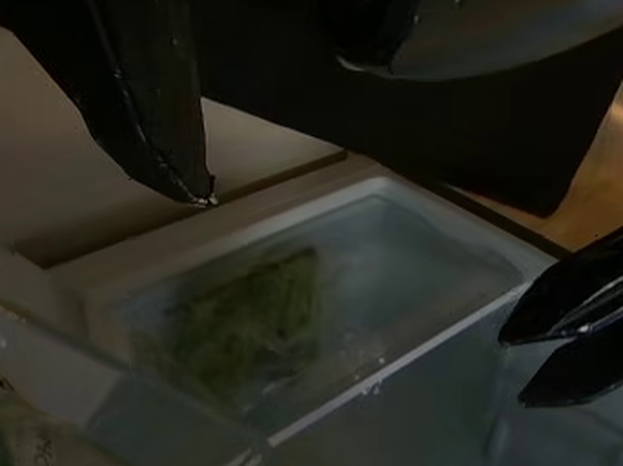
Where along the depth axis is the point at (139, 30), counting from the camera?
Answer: Its depth is about 3.2in.
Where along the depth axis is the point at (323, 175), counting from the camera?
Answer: Its depth is about 32.0in.
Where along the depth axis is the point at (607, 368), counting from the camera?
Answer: Its depth is about 11.9in.
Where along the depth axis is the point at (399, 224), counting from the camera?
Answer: Its depth is about 31.7in.
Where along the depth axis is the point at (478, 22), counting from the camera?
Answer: Its depth is about 17.6in.
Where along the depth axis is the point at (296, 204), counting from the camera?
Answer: Its depth is about 30.2in.
